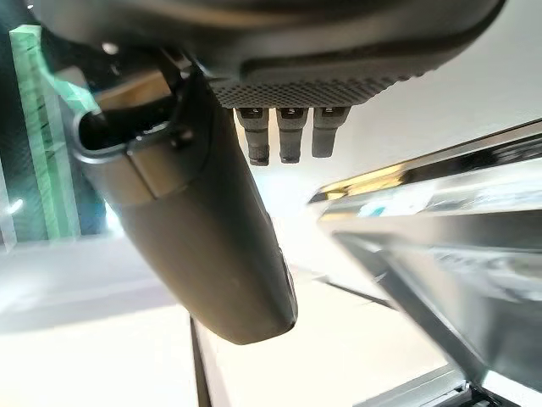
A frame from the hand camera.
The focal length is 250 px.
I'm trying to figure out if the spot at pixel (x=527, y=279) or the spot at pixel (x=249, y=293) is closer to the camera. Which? The spot at pixel (x=249, y=293)
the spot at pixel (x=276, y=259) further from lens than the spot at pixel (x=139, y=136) Yep
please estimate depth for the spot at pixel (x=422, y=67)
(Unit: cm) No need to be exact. Around 6 centimeters
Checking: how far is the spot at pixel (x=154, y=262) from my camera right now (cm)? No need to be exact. Around 7 centimeters
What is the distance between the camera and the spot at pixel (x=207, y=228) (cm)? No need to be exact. Around 6 centimeters
